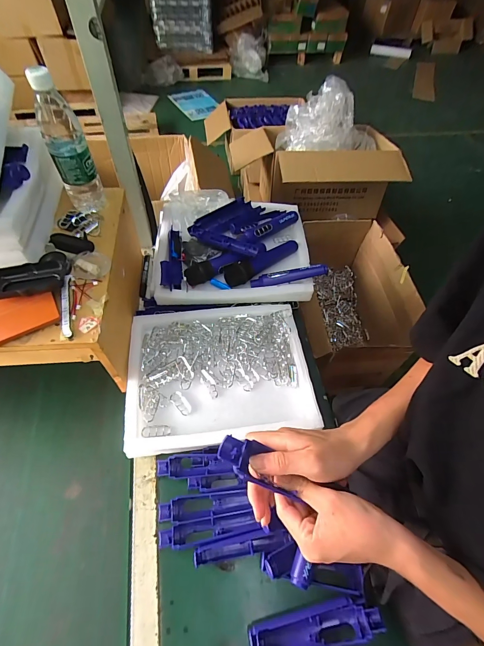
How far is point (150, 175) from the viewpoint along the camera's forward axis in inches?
55.26

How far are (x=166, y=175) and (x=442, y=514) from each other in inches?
58.33

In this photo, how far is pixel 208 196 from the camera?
839 millimetres

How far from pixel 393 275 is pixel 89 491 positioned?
40.71 inches

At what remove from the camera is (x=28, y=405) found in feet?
1.976

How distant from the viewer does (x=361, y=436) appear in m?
0.349

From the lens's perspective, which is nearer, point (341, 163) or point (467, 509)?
point (467, 509)

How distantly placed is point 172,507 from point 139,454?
0.104m

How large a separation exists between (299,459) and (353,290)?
113.7cm

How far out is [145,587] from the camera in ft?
1.596

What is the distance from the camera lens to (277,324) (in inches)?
27.95

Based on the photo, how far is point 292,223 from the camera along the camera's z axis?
0.821 metres

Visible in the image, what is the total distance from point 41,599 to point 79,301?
0.447 meters

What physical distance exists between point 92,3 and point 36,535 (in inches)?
33.37

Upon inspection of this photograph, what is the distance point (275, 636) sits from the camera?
0.451m

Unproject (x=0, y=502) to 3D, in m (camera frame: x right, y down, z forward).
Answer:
(-0.399, 0.297, 0.532)

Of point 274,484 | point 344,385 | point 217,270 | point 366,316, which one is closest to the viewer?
point 274,484

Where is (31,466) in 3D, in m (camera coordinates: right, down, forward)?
(-0.367, 0.249, 0.560)

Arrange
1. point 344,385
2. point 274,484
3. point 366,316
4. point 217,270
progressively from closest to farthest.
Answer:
1. point 274,484
2. point 217,270
3. point 344,385
4. point 366,316

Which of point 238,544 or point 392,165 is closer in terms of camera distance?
point 238,544

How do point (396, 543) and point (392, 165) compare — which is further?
point (392, 165)

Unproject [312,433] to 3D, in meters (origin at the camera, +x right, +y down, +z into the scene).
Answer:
(0.076, 0.120, 0.349)

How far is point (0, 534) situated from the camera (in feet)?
1.677
